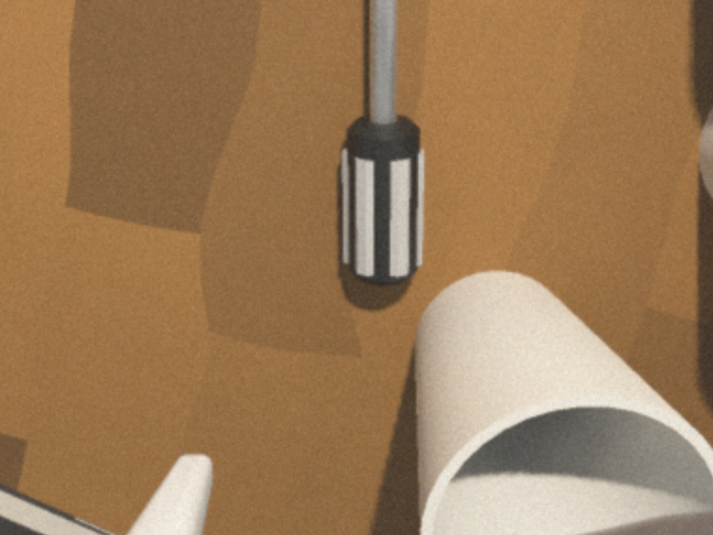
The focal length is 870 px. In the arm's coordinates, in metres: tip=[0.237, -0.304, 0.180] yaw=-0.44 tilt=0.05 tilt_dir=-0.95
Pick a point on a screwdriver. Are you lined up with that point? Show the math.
Screwdriver: at (383, 134)
Where the gripper would land: (374, 108)
Offset right in the image ≈ 0.002 m
Offset up in the image ≈ -0.007 m
Image right, in the arm's axes = (cos(yaw), sin(yaw)) = (cos(-0.44), sin(-0.44)) = (0.905, -0.426)
Image up, in the arm's axes = (-sin(yaw), cos(yaw)) = (0.426, 0.905)
Move = offset right × image right + offset up × image up = 0.002 × (0.905, -0.426) + (-0.007) × (0.426, 0.905) = (-0.001, -0.007) m
Goal = tip + move = (0.237, -0.304) + (-0.001, -0.007) = (0.236, -0.311) m
Distance to move = √((-0.001)² + (-0.007)²) = 0.007 m
Lined up (within 0.02 m)? 0.007 < 0.02, so yes
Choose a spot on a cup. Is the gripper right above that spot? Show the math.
Cup: at (548, 460)
Where the gripper would land: (374, 108)
Offset right in the image ≈ 0.056 m
Offset up in the image ≈ -0.116 m
Image right, in the arm's axes = (cos(yaw), sin(yaw)) = (cos(-0.44), sin(-0.44)) = (0.905, -0.426)
Image up, in the arm's axes = (-sin(yaw), cos(yaw)) = (0.426, 0.905)
Move = offset right × image right + offset up × image up = 0.056 × (0.905, -0.426) + (-0.116) × (0.426, 0.905) = (0.001, -0.129) m
Goal = tip + move = (0.237, -0.304) + (0.001, -0.129) = (0.238, -0.433) m
Distance to move = √(0.001² + (-0.129)²) = 0.129 m
Lined up (within 0.02 m)? 0.129 ≥ 0.02, so no
